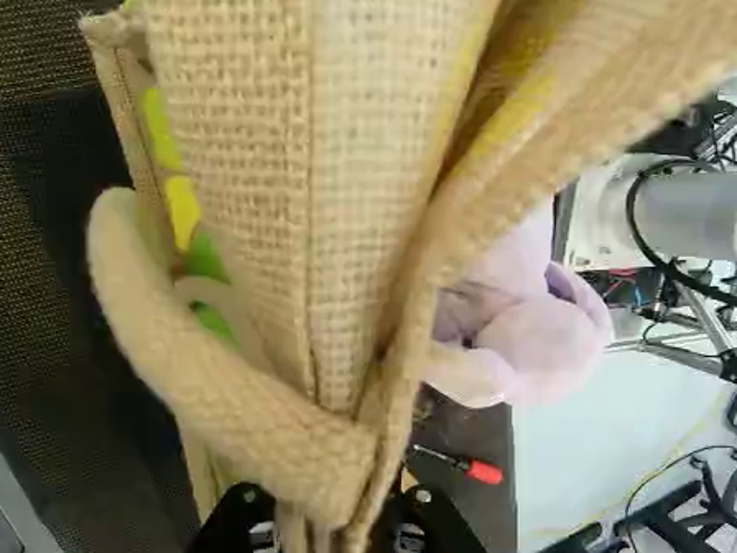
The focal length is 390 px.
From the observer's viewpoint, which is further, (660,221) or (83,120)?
(660,221)

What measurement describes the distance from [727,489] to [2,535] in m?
3.056

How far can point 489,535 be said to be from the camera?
2.161 feet

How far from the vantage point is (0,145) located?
0.330 meters

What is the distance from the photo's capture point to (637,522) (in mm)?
1966

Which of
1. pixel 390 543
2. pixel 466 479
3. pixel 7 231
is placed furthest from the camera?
pixel 466 479

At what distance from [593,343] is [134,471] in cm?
51.2

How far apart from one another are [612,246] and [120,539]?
854 mm

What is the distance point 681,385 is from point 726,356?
147.5 cm

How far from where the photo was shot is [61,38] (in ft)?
1.114

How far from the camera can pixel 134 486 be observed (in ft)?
1.372

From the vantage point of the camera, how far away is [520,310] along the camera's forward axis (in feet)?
1.289

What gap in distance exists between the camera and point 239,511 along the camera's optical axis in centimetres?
10.8

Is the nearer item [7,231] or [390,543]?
[390,543]

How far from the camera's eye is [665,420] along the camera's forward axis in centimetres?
189.1

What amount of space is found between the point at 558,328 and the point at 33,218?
0.498 meters

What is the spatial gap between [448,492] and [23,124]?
27.44 inches

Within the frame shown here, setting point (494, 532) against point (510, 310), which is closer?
point (510, 310)

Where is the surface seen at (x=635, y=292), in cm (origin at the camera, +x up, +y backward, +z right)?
(-3.7, -88.6, 56.2)

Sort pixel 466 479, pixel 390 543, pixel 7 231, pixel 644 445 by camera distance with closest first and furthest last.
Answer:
pixel 390 543 < pixel 7 231 < pixel 466 479 < pixel 644 445

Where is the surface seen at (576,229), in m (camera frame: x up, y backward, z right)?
(0.073, -0.689, 0.336)

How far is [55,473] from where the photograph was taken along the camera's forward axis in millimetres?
382

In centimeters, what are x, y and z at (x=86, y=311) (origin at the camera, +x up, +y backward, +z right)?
(-3.5, -37.4, -28.7)
